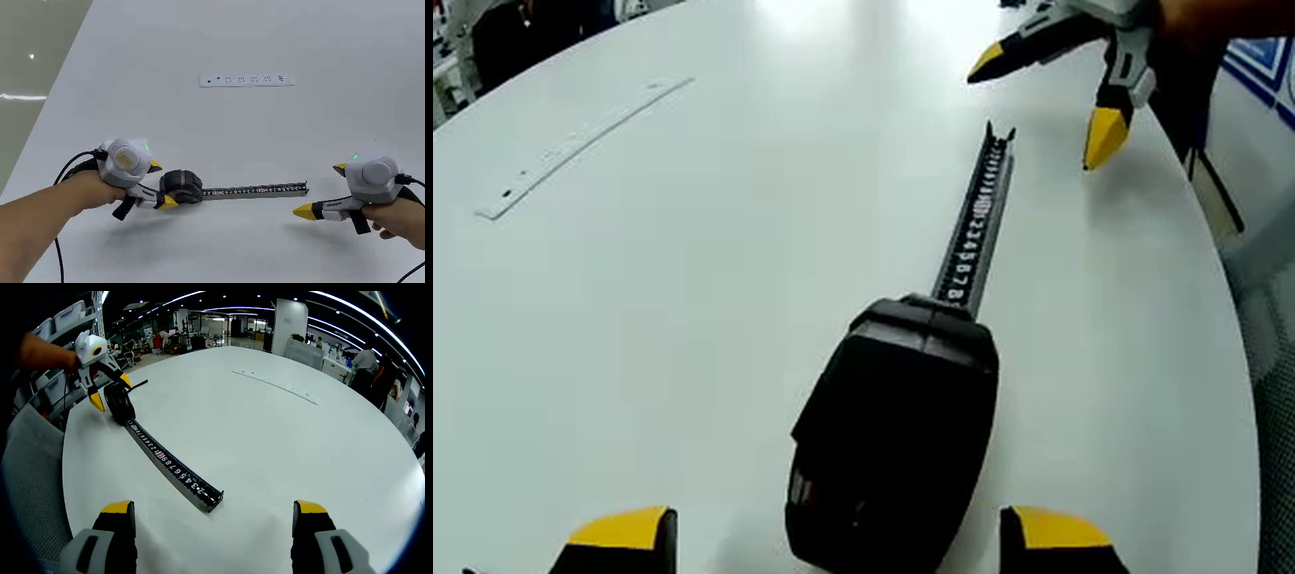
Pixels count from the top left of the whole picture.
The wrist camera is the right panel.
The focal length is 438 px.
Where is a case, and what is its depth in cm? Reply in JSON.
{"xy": [898, 442], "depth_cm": 8.9}
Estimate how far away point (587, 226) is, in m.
0.26
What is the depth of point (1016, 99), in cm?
41.6
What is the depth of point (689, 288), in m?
0.22
